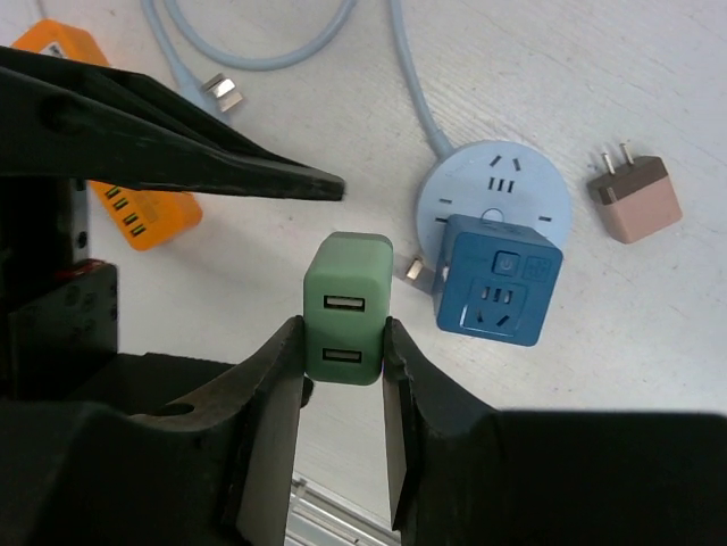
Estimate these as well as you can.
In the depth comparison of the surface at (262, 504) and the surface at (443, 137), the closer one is the surface at (262, 504).
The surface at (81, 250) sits 6.0 inches from the camera.
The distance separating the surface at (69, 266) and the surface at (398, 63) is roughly 9.5 inches.
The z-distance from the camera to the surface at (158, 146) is 4.1 inches.
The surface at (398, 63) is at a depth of 11.8 inches.
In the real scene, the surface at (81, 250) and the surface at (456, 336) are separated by 10.4 inches, point to point.
